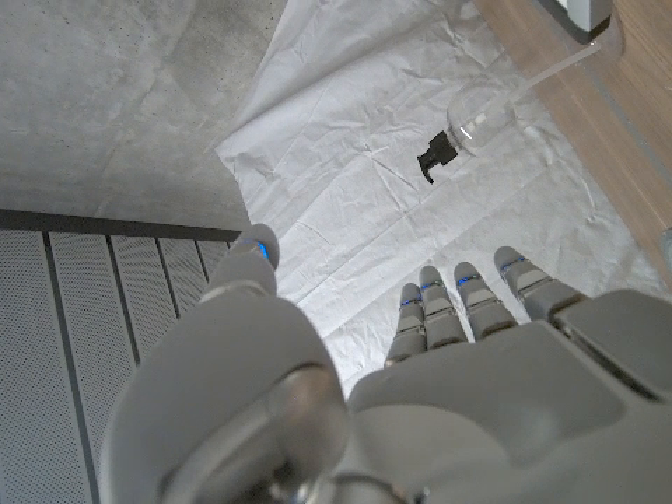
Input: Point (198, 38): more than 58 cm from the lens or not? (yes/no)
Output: Yes
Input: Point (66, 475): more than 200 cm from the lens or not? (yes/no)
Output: No
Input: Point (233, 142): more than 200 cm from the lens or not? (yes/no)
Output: No
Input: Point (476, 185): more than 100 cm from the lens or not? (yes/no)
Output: No
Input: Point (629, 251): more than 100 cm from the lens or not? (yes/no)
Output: No
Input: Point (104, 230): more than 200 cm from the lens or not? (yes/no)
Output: No
